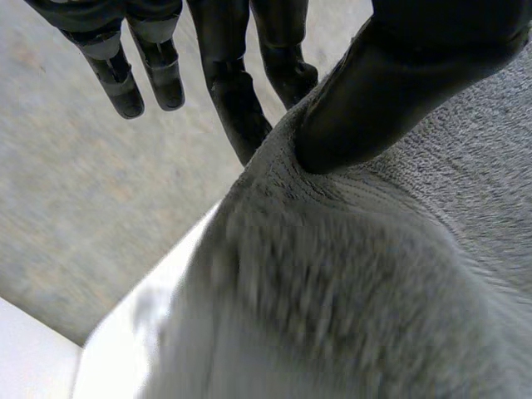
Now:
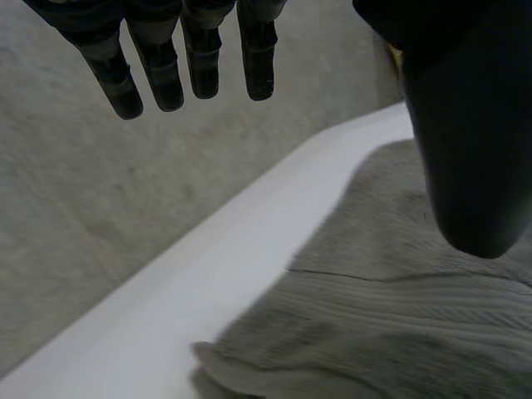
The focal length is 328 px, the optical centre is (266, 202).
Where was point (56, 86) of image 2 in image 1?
out of view
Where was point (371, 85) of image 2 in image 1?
out of view
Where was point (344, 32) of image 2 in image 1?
out of view
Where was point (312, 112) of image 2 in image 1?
out of view
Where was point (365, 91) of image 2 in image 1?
out of view
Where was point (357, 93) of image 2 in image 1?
out of view
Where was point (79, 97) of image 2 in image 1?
out of view
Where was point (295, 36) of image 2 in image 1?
out of view
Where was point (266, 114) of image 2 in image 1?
out of view
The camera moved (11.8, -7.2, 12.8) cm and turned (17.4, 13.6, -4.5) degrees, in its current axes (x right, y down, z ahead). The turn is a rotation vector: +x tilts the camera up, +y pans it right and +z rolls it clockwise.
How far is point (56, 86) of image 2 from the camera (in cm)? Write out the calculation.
Match in image 1: out of view, so can't triangulate
Estimated depth ≈ 55.4 cm
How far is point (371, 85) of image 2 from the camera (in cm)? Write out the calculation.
Match in image 1: out of view, so can't triangulate
Estimated depth ≈ 115.0 cm
